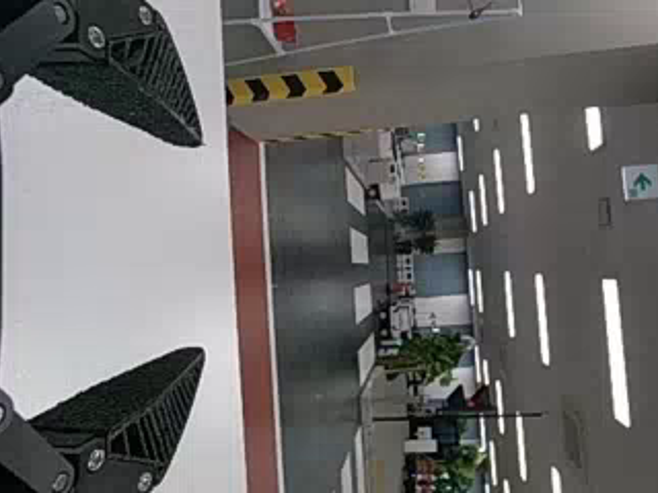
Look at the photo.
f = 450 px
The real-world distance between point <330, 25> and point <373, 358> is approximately 6.80 m.
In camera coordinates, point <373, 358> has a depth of 8.16 m.
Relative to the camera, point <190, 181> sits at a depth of 0.58 m.
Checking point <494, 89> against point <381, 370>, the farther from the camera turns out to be point <381, 370>.
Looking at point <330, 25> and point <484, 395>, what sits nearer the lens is point <330, 25>.
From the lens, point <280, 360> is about 3.36 m away.
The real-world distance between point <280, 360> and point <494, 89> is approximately 2.34 m.
